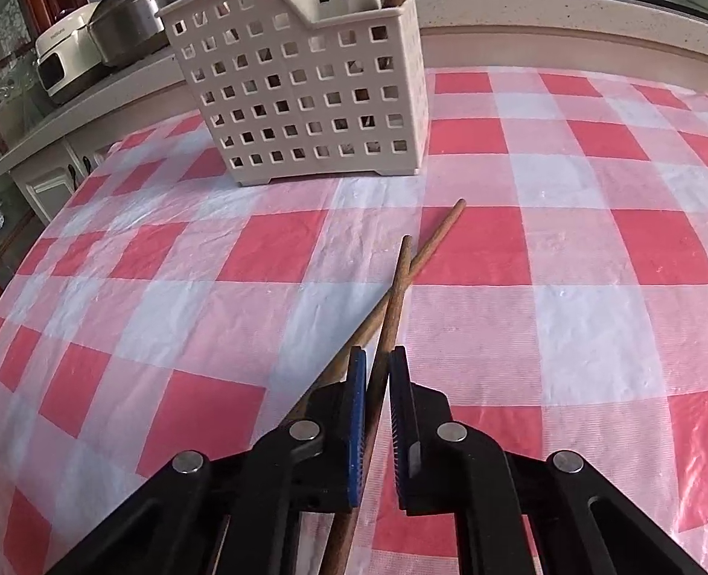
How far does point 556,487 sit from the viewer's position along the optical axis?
0.060m

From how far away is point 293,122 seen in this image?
21.4 centimetres

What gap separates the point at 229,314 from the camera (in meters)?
0.187

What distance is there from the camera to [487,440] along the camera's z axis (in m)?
0.076

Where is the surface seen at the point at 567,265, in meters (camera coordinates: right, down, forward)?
(0.102, -0.010, 0.159)

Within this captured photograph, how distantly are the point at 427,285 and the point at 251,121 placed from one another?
154 millimetres

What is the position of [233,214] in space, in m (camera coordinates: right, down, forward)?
(-0.084, -0.050, 0.247)

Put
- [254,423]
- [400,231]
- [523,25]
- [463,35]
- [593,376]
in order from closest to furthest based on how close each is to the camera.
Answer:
[593,376] → [254,423] → [400,231] → [523,25] → [463,35]

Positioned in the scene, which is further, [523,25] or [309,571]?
[523,25]

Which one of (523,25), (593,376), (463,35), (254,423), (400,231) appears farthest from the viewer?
(463,35)

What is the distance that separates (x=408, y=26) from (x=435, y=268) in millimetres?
139

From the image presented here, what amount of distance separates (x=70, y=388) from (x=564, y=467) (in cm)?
25.2

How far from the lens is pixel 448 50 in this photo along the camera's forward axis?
1.093ft

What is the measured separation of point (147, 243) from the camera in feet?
0.832

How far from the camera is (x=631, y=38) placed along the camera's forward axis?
0.247 meters

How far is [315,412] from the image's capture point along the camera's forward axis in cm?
9.4

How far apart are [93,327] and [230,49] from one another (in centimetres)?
19.9

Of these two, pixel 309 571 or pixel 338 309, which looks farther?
pixel 338 309

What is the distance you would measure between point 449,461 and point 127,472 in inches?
6.01

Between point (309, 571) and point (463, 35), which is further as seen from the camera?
point (463, 35)

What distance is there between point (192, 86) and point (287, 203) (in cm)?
10.5

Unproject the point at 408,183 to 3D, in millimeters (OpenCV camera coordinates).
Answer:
(34, -65, 225)

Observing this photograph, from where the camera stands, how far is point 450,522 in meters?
0.105
